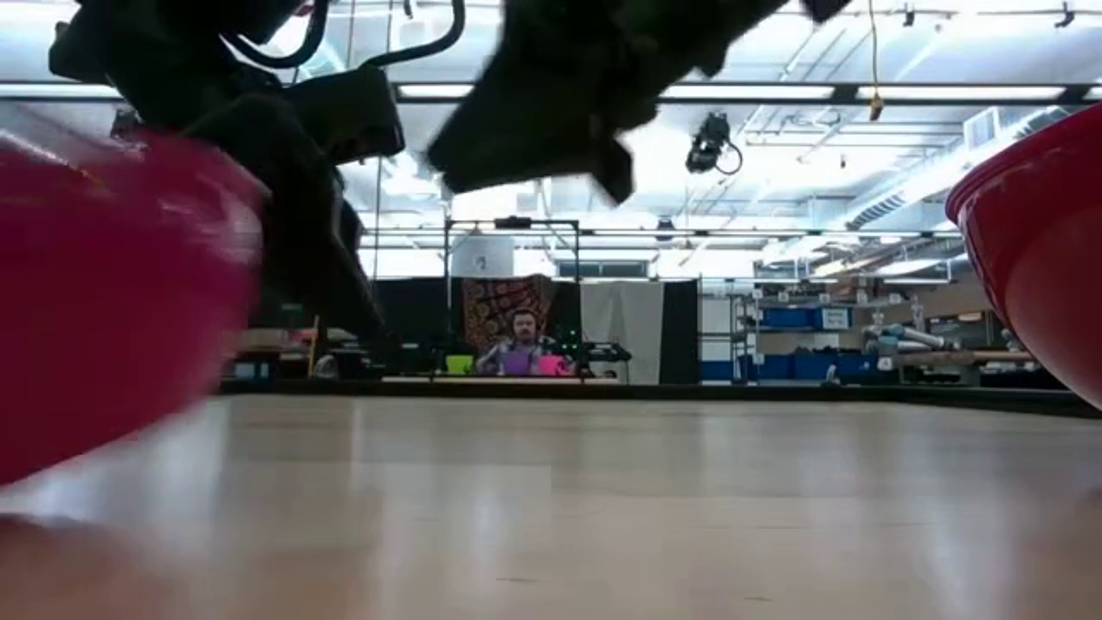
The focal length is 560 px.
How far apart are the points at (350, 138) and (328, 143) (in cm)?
1.2
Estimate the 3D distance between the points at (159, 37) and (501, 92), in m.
0.171
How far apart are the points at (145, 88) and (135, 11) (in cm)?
3.6
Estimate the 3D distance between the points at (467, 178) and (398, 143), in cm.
8.2
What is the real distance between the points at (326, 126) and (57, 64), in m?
0.140
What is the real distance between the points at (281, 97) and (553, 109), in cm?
14.7
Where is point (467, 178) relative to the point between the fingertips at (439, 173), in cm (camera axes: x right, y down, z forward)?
1.1, 0.0, 0.8
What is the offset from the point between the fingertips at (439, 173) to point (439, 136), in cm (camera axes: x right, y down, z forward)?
0.3, -1.2, -1.4
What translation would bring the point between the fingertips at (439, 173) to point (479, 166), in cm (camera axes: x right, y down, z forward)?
1.7, -0.6, 1.0
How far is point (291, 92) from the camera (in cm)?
27.9
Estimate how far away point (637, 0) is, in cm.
19.0
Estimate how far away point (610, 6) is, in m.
0.184
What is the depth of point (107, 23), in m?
0.262
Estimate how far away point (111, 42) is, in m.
0.263
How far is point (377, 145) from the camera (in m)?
0.319
